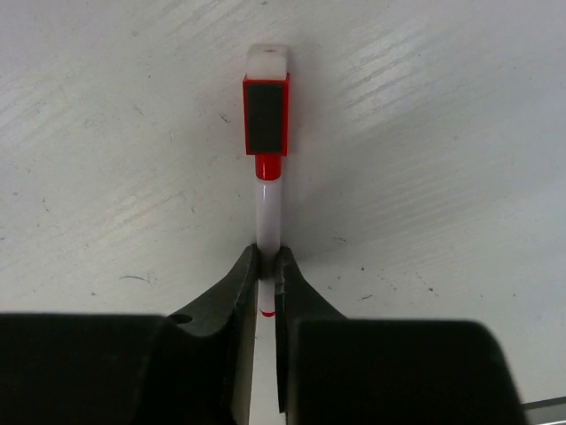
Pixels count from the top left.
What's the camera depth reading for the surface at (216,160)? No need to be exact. ~127 millimetres
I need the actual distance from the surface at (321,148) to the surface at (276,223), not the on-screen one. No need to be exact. ~34 millimetres
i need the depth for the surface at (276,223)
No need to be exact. ~136 millimetres
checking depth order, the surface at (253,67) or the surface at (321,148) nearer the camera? The surface at (253,67)
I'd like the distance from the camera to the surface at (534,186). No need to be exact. ~127 millimetres
